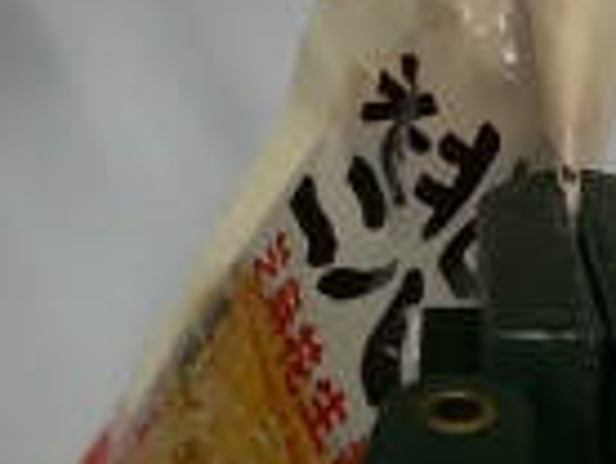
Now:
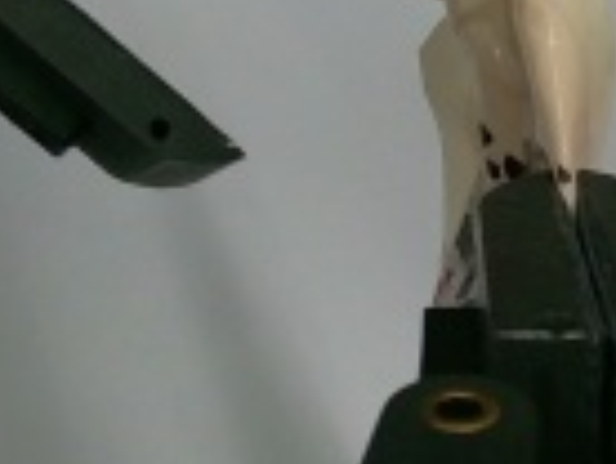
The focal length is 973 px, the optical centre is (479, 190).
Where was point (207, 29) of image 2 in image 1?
out of view
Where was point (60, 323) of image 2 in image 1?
out of view
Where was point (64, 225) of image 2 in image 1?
out of view
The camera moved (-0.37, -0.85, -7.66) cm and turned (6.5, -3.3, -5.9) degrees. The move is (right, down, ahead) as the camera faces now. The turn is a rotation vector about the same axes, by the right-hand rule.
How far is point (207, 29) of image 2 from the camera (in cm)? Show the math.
Match in image 1: out of view, so can't triangulate
Depth ≈ 37.3 cm
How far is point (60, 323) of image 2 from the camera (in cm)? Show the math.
Match in image 1: out of view, so can't triangulate
Depth ≈ 29.5 cm
